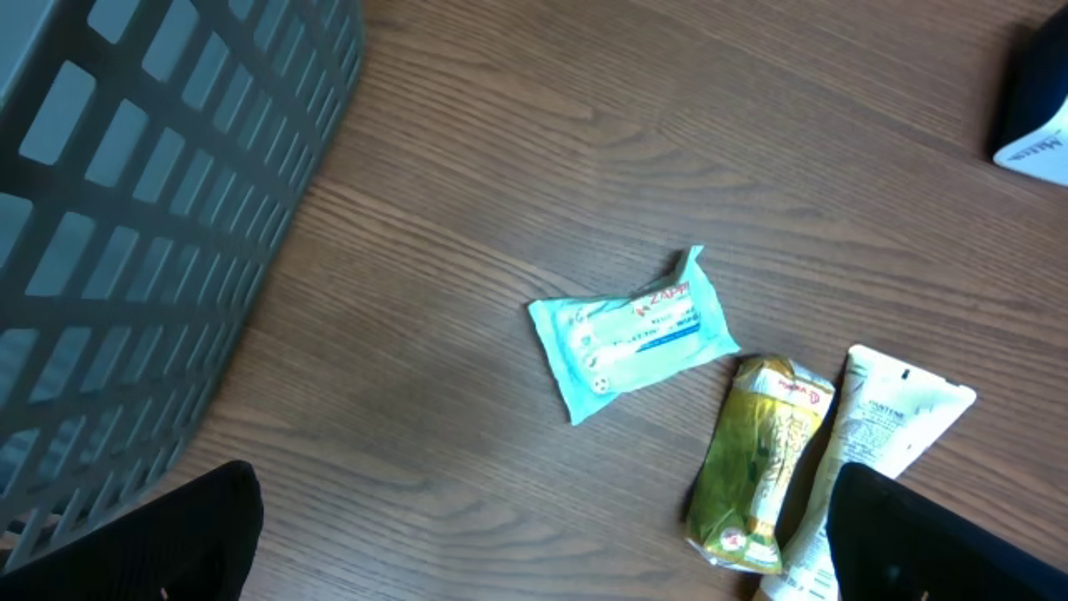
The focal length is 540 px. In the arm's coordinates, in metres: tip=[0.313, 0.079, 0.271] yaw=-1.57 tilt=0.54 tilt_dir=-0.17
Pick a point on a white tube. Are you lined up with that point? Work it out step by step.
White tube: at (903, 406)
Where the gripper would land: (492, 382)
Offset right in the image ≈ 0.271 m
Offset up in the image ≈ -0.012 m
Image right, in the arm's axes = (cos(yaw), sin(yaw)) = (cos(-1.57), sin(-1.57)) = (0.001, -1.000)
Image up, in the arm's axes = (-sin(yaw), cos(yaw)) = (1.000, 0.001)
Move = offset right * image right + offset up * image up = 0.271 * (0.001, -1.000) + (-0.012) * (1.000, 0.001) = (-0.012, -0.271) m
Target = tip + move = (0.313, 0.079) + (-0.012, -0.271) = (0.301, -0.192) m
Distance to move = sqrt((-0.012)^2 + (-0.271)^2) = 0.271 m
Lined up (within 0.02 m)? 0.271 >= 0.02, so no
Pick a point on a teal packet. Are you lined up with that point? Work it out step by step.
Teal packet: at (621, 343)
Where the gripper would land: (492, 382)
Offset right in the image ≈ 0.081 m
Offset up in the image ≈ 0.028 m
Image right, in the arm's axes = (cos(yaw), sin(yaw)) = (cos(-1.57), sin(-1.57)) = (0.001, -1.000)
Image up, in the arm's axes = (-sin(yaw), cos(yaw)) = (1.000, 0.001)
Move = offset right * image right + offset up * image up = 0.081 * (0.001, -1.000) + 0.028 * (1.000, 0.001) = (0.028, -0.081) m
Target = tip + move = (0.313, 0.079) + (0.028, -0.081) = (0.341, -0.002) m
Distance to move = sqrt(0.028^2 + (-0.081)^2) = 0.086 m
Lined up (within 0.02 m)? 0.086 >= 0.02, so no
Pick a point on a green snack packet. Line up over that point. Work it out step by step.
Green snack packet: at (780, 398)
Where the gripper would land: (492, 382)
Offset right in the image ≈ 0.180 m
Offset up in the image ≈ -0.006 m
Image right, in the arm's axes = (cos(yaw), sin(yaw)) = (cos(-1.57), sin(-1.57)) = (0.001, -1.000)
Image up, in the arm's axes = (-sin(yaw), cos(yaw)) = (1.000, 0.001)
Move = offset right * image right + offset up * image up = 0.180 * (0.001, -1.000) + (-0.006) * (1.000, 0.001) = (-0.006, -0.180) m
Target = tip + move = (0.313, 0.079) + (-0.006, -0.180) = (0.307, -0.101) m
Distance to move = sqrt((-0.006)^2 + (-0.180)^2) = 0.180 m
Lined up before moving (within 0.02 m)? 0.180 >= 0.02, so no
